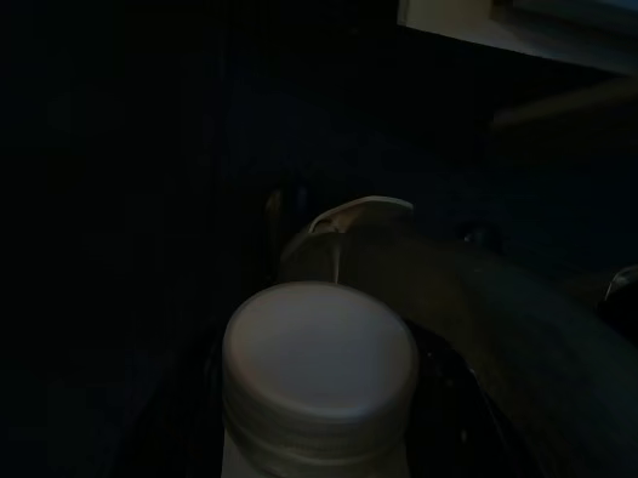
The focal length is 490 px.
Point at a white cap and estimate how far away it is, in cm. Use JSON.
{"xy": [319, 365], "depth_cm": 8.4}
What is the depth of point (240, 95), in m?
0.53
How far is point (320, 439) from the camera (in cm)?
8.1
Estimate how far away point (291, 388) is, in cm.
8.2
